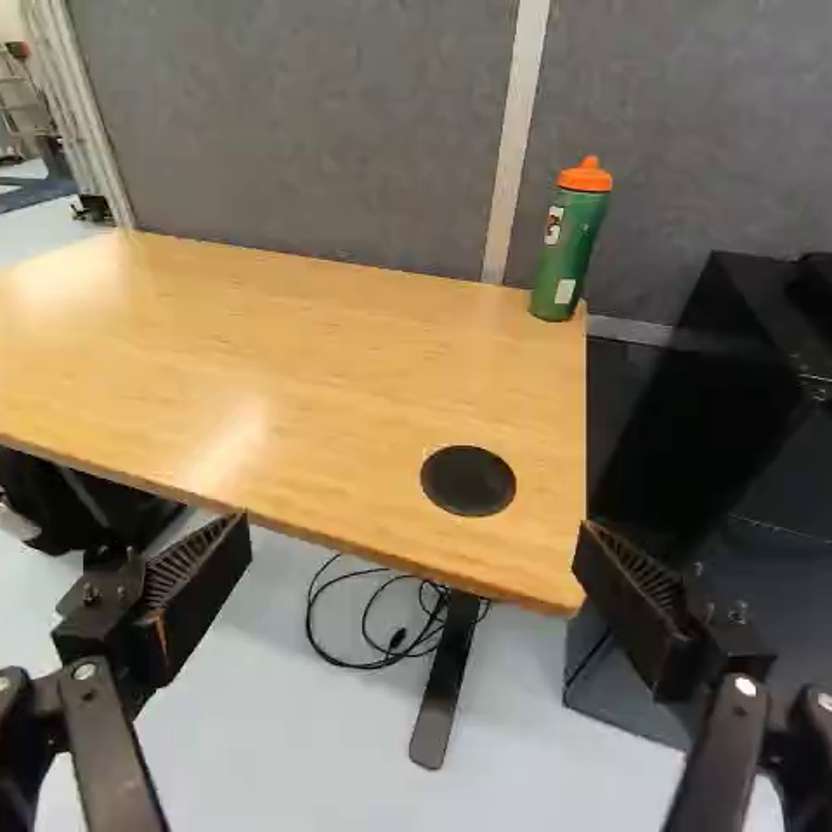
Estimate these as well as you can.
the green bottle at 569,248 how wide
Give it in millimeters. No need to be exact. Digits only.
74

How far back from the lens is the partition at 295,130 in millimeters? No need to be exact. Digits only.
733

I'd like the distance from the camera to the table at 309,408. Give it in millimeters. No need to be exact. Digits only.
495

